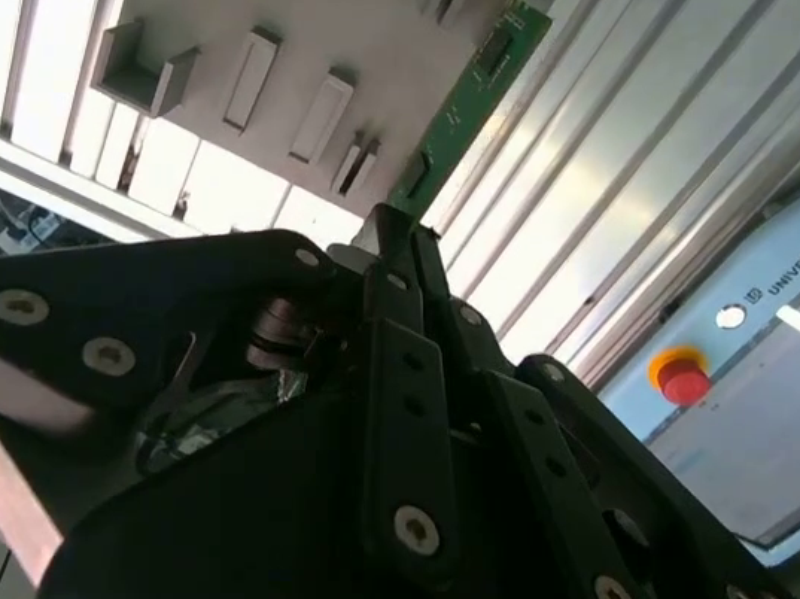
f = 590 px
- From this camera angle, which side of the red button at <683, 380> should you search to find the green strip: left or right?
= left
- Of the right or left border of the picture, which does the red button at <683, 380> sit away from?
= left
